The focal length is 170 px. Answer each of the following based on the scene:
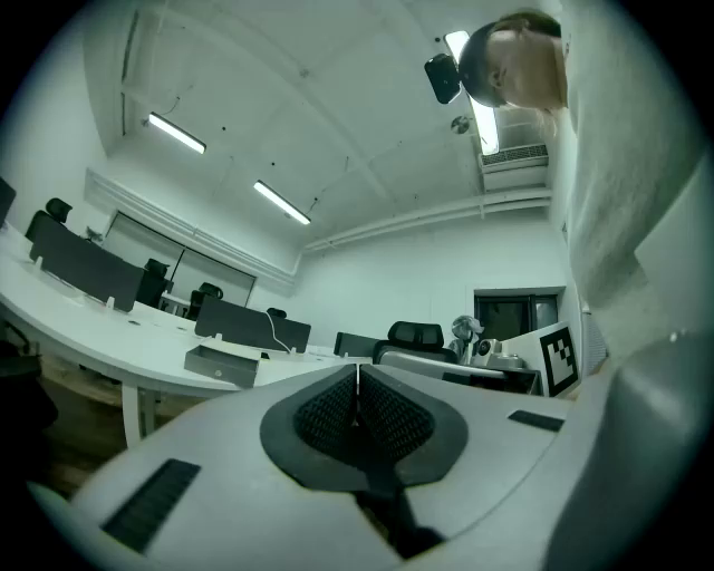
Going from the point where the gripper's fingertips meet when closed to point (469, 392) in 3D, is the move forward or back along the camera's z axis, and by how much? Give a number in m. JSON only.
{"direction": "back", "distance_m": 0.047}

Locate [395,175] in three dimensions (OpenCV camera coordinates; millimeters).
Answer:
(602, -1728, 2373)

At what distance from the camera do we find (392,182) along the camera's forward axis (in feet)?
8.207

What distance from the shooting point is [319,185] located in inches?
111.41

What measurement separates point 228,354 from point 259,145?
320.0cm

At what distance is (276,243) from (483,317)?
4.263 meters

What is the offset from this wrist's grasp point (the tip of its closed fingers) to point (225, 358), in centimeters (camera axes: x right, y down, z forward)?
(-50.8, 23.0, 40.5)

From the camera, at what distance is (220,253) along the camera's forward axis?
295.3 cm

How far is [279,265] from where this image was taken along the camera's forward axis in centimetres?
373.5

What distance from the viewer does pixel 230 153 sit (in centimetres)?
200.1

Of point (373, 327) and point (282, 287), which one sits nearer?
point (373, 327)

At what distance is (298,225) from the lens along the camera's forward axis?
3849 mm

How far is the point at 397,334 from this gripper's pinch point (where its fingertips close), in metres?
1.022

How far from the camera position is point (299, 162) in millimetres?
2387

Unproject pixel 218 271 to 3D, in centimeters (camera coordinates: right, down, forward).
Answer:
(-312.9, -28.5, 315.0)

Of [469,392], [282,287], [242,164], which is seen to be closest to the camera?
[469,392]

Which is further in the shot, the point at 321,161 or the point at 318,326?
the point at 318,326

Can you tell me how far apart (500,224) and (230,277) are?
5.237 metres

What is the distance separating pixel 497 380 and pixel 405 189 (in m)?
3.073

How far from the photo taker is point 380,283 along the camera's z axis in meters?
2.772

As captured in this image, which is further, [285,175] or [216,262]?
[216,262]

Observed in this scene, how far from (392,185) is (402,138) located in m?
0.819

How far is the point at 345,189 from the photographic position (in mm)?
2803

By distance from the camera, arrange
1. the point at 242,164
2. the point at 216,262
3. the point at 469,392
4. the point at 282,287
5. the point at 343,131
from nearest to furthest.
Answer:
the point at 469,392 → the point at 343,131 → the point at 242,164 → the point at 216,262 → the point at 282,287

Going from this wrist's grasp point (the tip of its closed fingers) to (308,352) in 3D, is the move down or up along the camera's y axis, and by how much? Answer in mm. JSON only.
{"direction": "down", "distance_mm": 544}

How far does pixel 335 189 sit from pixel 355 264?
4.870 ft

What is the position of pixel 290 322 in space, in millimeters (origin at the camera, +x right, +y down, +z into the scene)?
(-494, 286, 1179)
